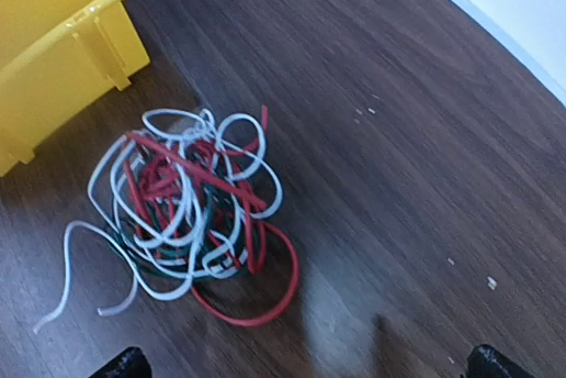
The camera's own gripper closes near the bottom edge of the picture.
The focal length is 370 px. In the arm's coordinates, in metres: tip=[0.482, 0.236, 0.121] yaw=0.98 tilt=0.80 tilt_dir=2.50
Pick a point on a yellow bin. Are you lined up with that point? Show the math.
Yellow bin: at (43, 39)
Spot straight below the gripper: (301, 348)
Offset right in the picture ≈ -0.146 m
Offset up in the picture ≈ 0.151 m
Picture right, in the arm's axes = (cos(yaw), sin(yaw)) = (cos(0.98), sin(0.98)) = (0.557, 0.830)
Picture up, in the arm's axes = (-sin(yaw), cos(yaw)) = (-0.830, 0.557)
Move = offset right · picture right + offset up · picture up = -0.146 · (0.557, 0.830) + 0.151 · (-0.830, 0.557) = (-0.207, -0.037) m
New position = tip + move = (0.482, 0.236) + (-0.207, -0.037) = (0.275, 0.199) m
Length of the move = √((-0.207)² + (-0.037)²) = 0.210 m
Lined up (within 0.02 m)? 0.210 ≥ 0.02, so no
